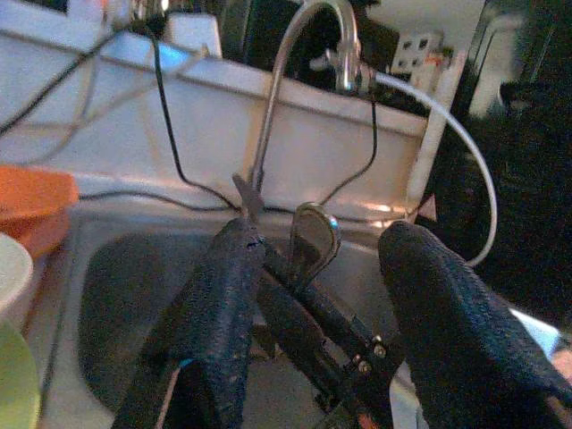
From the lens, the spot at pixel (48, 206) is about 398 mm away.
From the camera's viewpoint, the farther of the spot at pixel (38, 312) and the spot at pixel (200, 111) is the spot at pixel (200, 111).
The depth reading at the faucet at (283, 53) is 524 mm.
